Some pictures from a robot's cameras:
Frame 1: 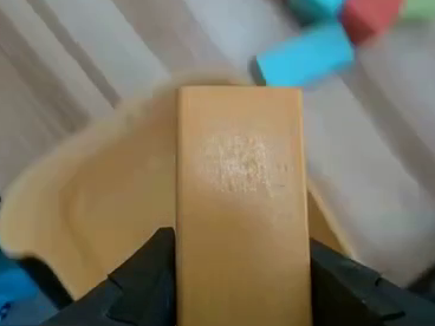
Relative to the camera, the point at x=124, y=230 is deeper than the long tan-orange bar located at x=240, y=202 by 16.5 cm.
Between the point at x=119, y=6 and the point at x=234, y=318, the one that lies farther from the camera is the point at x=119, y=6.
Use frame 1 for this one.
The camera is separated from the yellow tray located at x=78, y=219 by 24.6 cm.
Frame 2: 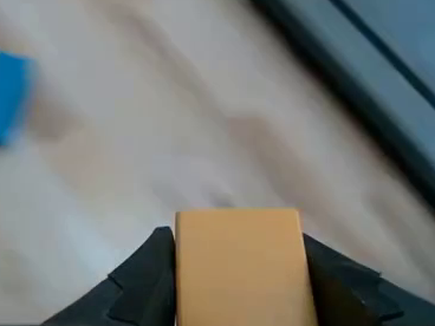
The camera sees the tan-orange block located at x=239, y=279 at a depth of 8.6 cm.
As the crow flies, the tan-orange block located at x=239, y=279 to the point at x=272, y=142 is 22.7 cm.
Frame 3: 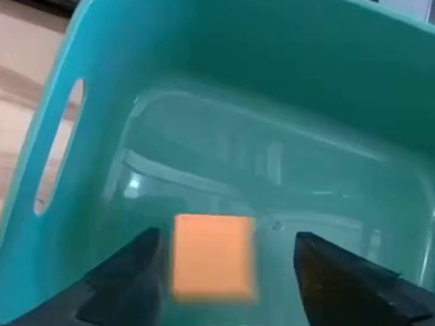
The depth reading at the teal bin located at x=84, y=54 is 12.1 cm.
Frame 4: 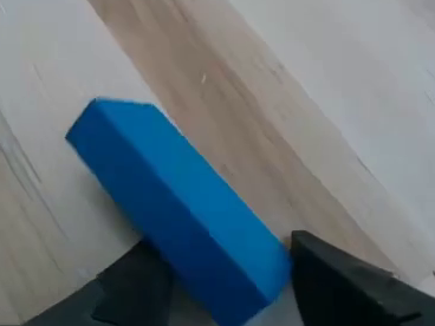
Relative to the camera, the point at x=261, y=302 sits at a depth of 7.9 cm.
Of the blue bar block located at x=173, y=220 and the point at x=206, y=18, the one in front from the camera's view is the blue bar block located at x=173, y=220.
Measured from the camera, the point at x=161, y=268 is 8.7 cm away.
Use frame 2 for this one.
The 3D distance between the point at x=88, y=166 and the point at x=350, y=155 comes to 21.1 cm.
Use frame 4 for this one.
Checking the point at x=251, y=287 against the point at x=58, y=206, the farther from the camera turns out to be the point at x=58, y=206.
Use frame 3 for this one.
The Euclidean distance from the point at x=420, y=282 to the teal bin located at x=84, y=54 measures 19.4 cm.
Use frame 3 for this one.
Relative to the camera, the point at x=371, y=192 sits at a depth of 20.6 cm.
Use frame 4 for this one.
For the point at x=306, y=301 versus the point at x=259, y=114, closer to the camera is the point at x=306, y=301.
